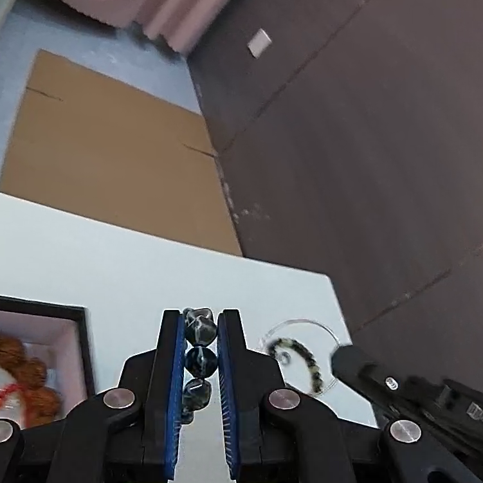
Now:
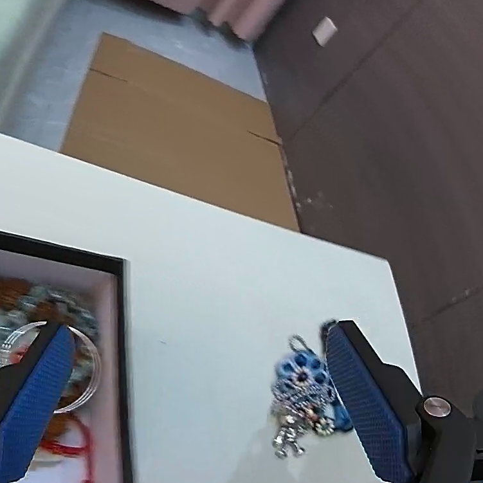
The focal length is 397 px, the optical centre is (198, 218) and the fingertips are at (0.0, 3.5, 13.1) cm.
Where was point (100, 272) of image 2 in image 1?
[61, 319]
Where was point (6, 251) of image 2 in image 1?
out of view
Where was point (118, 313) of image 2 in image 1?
[82, 359]
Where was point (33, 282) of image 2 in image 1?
out of view
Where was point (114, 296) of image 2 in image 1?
[76, 340]
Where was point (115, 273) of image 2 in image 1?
[76, 320]
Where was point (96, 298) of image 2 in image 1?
[59, 343]
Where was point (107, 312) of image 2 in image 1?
[71, 357]
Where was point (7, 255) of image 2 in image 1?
out of view
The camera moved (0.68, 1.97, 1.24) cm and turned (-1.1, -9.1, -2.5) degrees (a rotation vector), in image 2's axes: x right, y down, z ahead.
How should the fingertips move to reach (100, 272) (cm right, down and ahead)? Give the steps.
Match in image 1: (61, 319)
Lens distortion: too large to triangulate
Depth: about 18.5 cm
Right of the camera: about -4.7 cm
Down from the camera: about 2.6 cm
From the fingertips = (right, down, depth) - fingertips = (-4.7, 2.6, 18.5) - (0.0, 3.5, 13.1) = (-4.7, -0.9, 5.4) cm
Between the fingers? no
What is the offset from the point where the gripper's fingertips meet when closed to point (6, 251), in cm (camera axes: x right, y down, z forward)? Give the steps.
Match in image 1: out of view, so can't triangulate
Depth: about 16.7 cm
Right of the camera: about -8.8 cm
Down from the camera: about 1.5 cm
From the fingertips = (right, down, depth) - fingertips = (-8.8, 1.5, 16.7) - (0.0, 3.5, 13.1) = (-8.8, -2.0, 3.6) cm
Between the fingers? no
